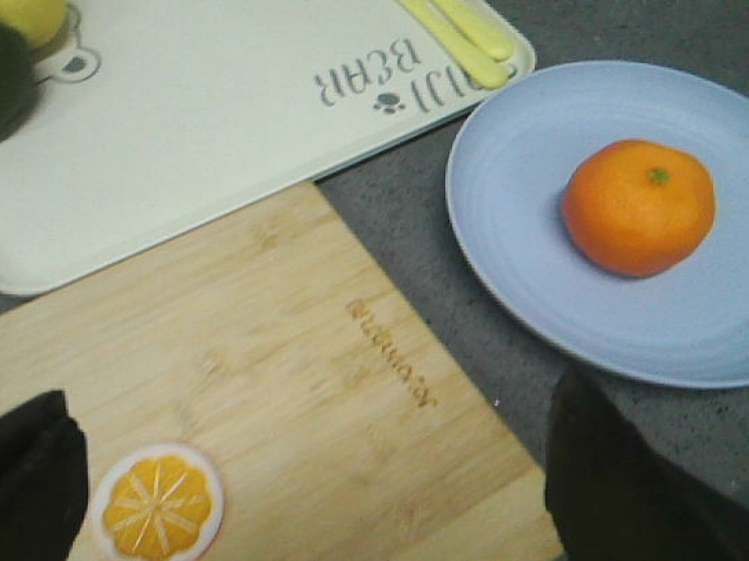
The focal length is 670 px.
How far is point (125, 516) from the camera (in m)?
0.293
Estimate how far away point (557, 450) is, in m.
0.106
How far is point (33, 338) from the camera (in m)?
0.337
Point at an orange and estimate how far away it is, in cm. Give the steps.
Pixel: (638, 206)
Opposite edges: (617, 271), (659, 144)
Apparent size = √((659 − 617)² + (271 − 144)²) = 134 px
True size ≈ 6.6 cm
Depth = focal length × true size / apparent size = 670 × 6.6 / 134 = 33.0 cm
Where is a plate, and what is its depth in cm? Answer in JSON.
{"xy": [689, 326], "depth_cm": 36.1}
